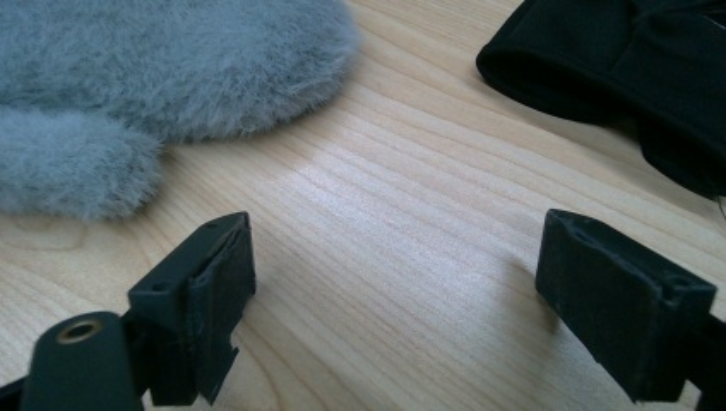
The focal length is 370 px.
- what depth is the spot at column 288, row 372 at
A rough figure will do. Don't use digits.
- nine centimetres
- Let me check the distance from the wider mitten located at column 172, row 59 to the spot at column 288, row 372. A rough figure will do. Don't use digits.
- ten centimetres
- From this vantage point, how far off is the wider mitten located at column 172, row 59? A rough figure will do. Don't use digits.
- eleven centimetres
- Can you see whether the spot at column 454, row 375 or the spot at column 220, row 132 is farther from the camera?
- the spot at column 220, row 132
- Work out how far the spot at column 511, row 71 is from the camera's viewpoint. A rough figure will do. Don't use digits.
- thirteen centimetres
